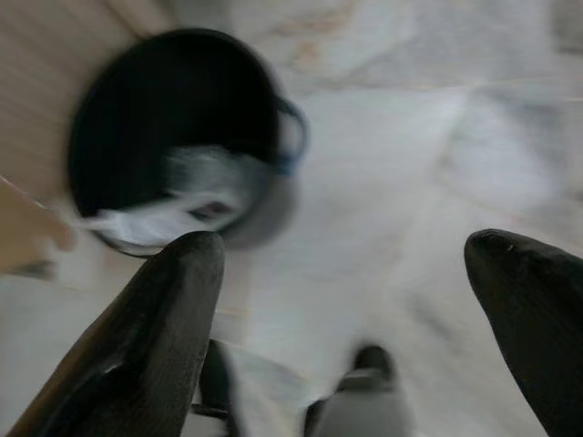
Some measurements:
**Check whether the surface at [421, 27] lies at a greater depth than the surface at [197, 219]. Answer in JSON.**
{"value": true}

